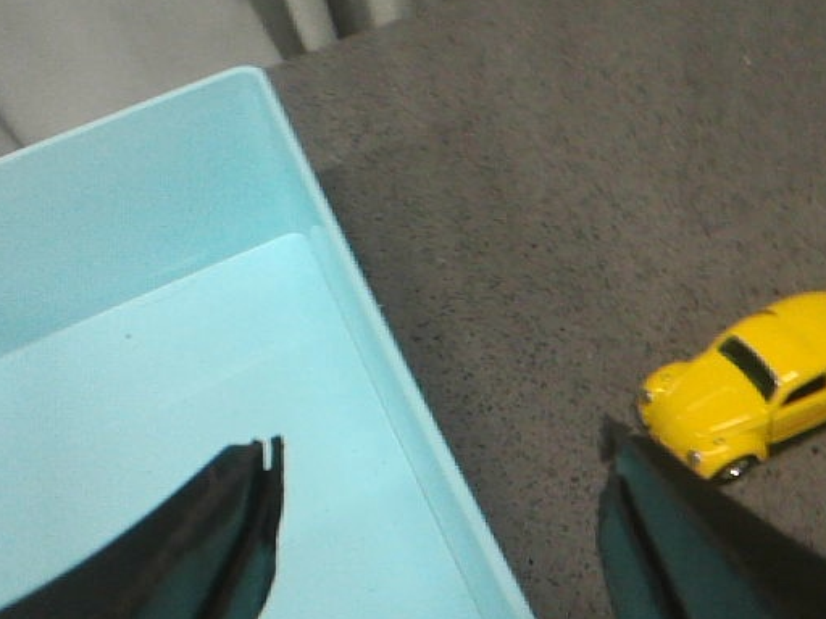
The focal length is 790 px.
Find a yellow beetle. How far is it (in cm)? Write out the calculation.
Location: (821, 353)
Edge pixels: (745, 320), (804, 431)
Size in the image = √((804 − 745)² + (431 − 320)²) = 126 px
Actual size ≈ 4.6 cm
Distance = focal length × actual size / size in the image = 790 × 4.6 / 126 = 28.8 cm
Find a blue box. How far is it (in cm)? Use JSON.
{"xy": [141, 294], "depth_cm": 43.1}
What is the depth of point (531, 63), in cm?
50.9
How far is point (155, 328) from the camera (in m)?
0.414
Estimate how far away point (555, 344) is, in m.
0.360
